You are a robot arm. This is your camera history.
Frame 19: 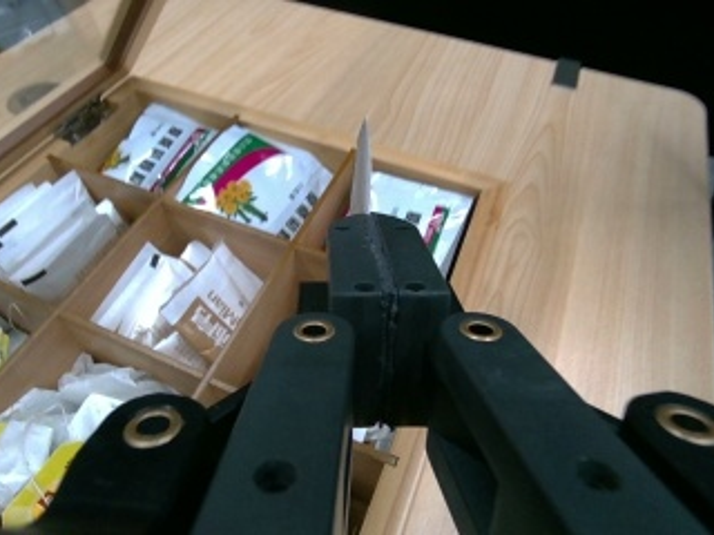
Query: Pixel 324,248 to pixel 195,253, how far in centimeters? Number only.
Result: 6.2
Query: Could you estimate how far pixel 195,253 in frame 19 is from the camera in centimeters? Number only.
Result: 22.7
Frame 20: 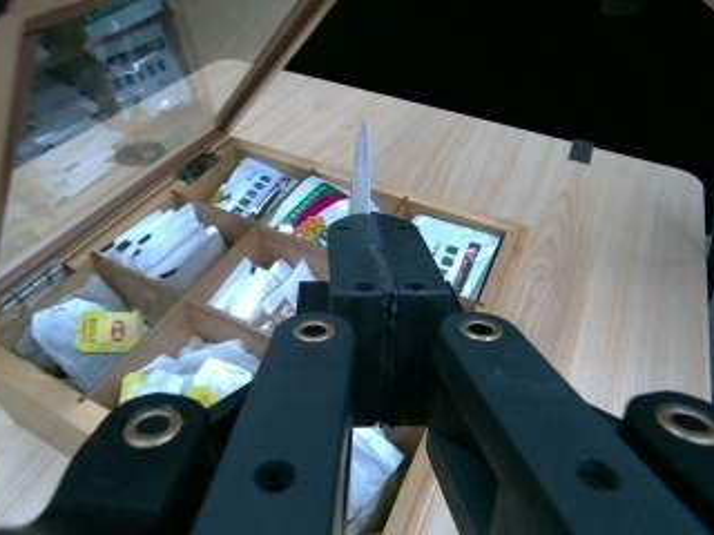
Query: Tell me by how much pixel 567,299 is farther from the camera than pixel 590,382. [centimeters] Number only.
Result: 5.3
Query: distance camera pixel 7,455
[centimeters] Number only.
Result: 25.6
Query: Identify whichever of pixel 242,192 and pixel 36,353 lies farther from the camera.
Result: pixel 242,192
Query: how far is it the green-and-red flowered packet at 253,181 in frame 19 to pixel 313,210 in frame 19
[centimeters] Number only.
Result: 4.1
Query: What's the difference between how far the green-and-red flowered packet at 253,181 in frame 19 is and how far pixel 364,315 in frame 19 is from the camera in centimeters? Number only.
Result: 15.7
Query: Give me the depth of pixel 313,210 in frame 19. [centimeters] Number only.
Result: 22.5
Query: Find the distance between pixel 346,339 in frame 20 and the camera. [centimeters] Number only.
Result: 7.5
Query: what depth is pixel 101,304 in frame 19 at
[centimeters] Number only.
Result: 20.1
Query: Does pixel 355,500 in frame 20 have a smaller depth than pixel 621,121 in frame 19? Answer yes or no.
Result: Yes
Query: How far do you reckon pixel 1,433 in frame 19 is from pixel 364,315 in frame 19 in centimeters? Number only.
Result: 15.6
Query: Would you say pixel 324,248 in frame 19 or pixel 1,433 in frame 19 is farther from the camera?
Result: pixel 324,248 in frame 19
